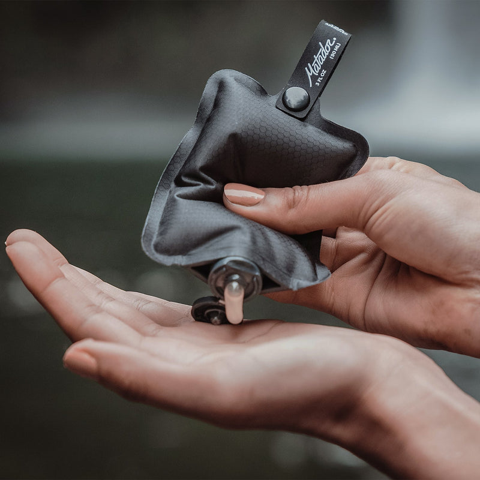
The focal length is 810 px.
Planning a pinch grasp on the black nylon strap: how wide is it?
about 14 mm
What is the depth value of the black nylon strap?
about 323 mm
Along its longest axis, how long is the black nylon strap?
about 40 mm
